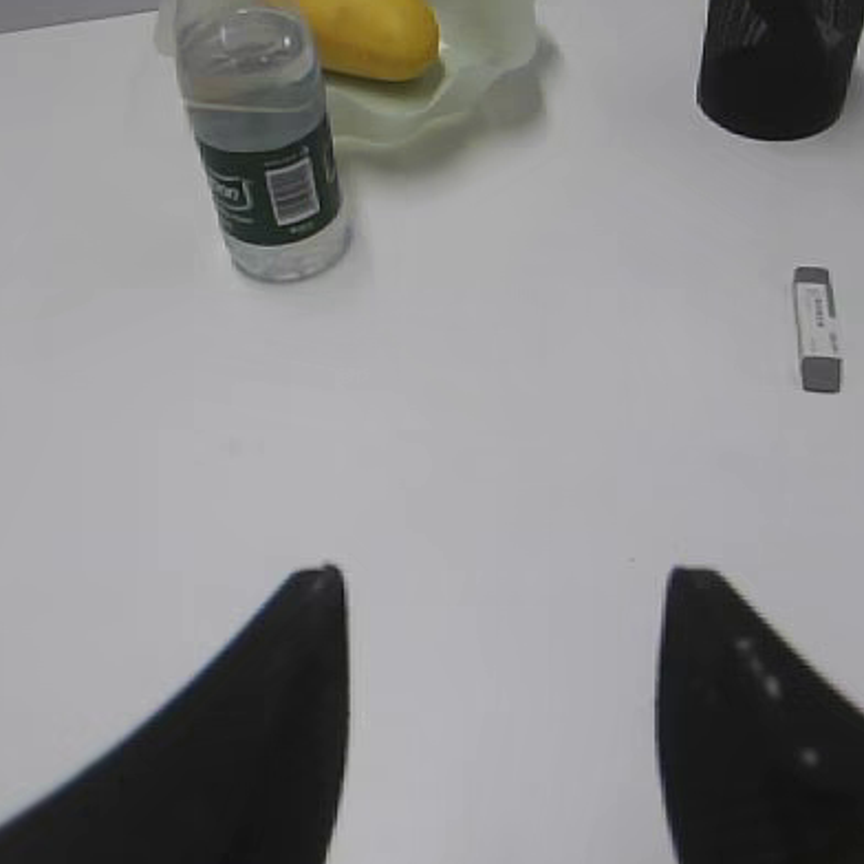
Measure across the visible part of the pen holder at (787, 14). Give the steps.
Real size ≈ 7.3 cm
Edge pixels: (711, 1), (861, 20)
Size in pixels = sqrt((861 - 711)^2 + (20 - 1)^2) = 151 px
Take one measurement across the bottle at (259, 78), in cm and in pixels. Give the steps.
Real size ≈ 5.5 cm
Edge pixels: (183, 94), (319, 67)
Size in pixels = sqrt((319 - 183)^2 + (94 - 67)^2) = 139 px
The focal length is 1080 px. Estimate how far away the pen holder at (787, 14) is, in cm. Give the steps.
Depth = focal length * real size / size in pixels = 1080 * 7.3 / 151 = 52.2 cm
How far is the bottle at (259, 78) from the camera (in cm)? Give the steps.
Depth = focal length * real size / size in pixels = 1080 * 5.5 / 139 = 42.7 cm
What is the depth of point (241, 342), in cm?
48.3
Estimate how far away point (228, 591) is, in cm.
39.8
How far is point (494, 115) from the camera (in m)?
0.594
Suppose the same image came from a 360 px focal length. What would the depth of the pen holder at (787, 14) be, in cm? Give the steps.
Depth = focal length * real size / size in pixels = 360 * 7.3 / 151 = 17.4 cm
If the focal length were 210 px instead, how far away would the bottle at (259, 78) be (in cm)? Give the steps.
Depth = focal length * real size / size in pixels = 210 * 5.5 / 139 = 8.3 cm
